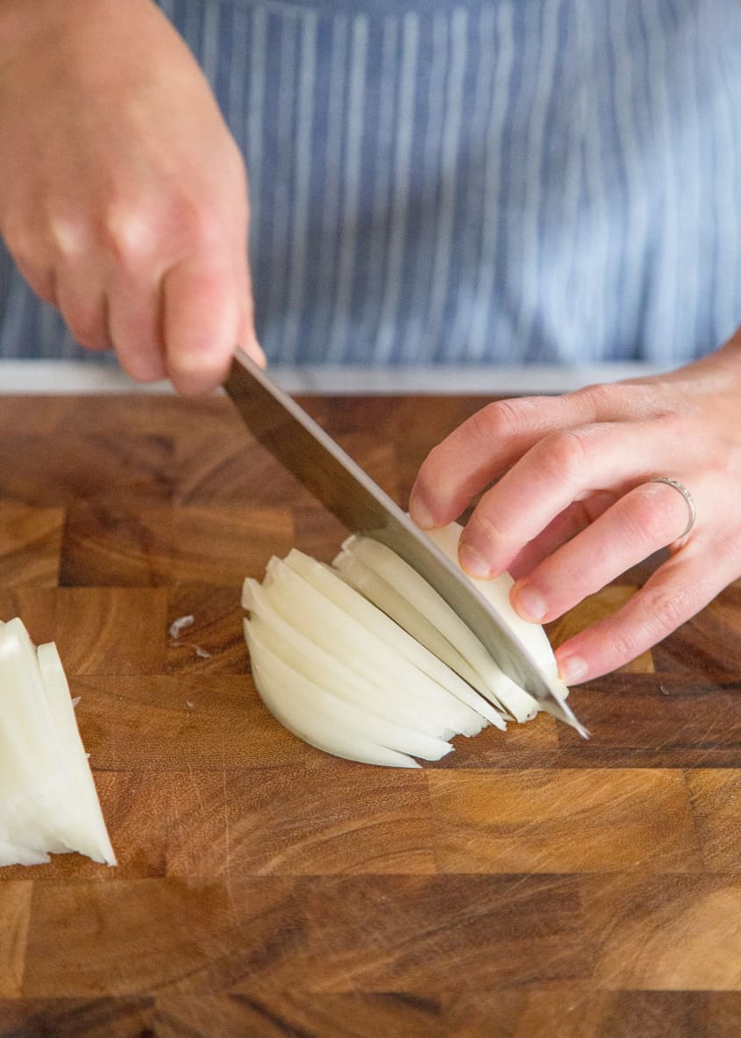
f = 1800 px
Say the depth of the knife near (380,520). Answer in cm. 57.6 centimeters, roughly.
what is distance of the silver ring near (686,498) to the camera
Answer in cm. The silver ring near (686,498) sits about 57.0 centimeters away.
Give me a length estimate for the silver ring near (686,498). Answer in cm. around 1.8 centimeters
